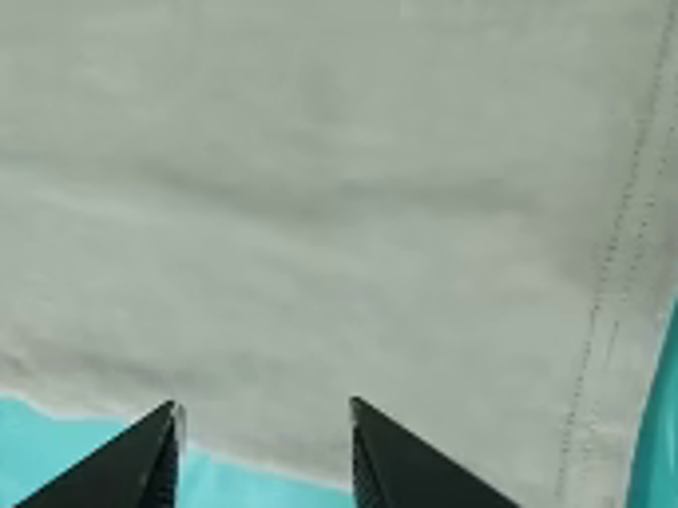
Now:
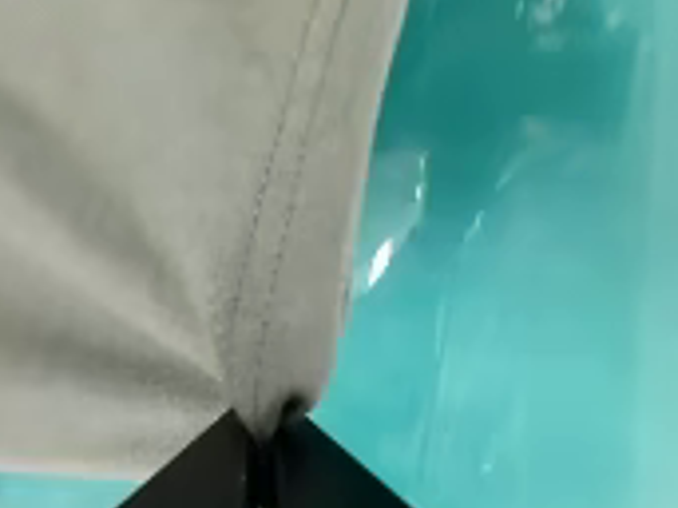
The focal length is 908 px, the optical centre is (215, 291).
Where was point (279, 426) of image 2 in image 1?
on the gripper
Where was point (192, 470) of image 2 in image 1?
on the gripper
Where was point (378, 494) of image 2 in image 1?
on the gripper
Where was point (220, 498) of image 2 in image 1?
on the gripper
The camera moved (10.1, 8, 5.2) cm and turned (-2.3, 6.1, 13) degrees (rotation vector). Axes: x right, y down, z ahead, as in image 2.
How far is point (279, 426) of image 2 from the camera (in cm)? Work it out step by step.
In image 1: it moves with the camera, so can't triangulate
Depth: about 15.1 cm
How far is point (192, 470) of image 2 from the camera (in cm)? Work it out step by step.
In image 1: it moves with the camera, so can't triangulate
Depth: about 13.3 cm
